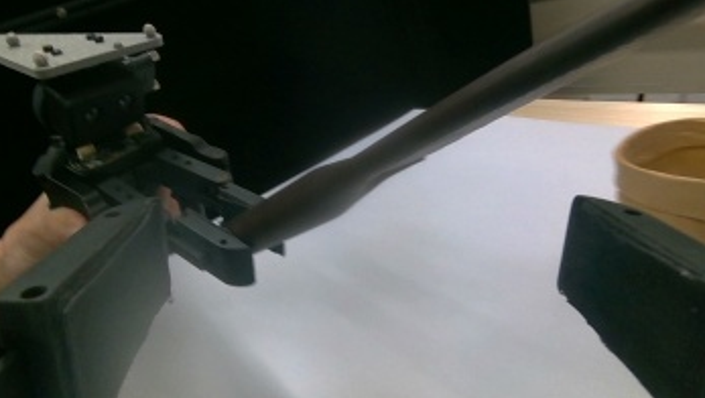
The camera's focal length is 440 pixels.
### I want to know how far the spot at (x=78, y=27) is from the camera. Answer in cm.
99.9

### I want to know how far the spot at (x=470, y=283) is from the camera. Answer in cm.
29.5

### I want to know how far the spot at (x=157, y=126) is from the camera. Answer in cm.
24.4

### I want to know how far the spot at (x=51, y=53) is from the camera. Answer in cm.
18.8

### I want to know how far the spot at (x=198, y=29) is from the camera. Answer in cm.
115.9

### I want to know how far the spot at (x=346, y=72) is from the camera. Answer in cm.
144.5

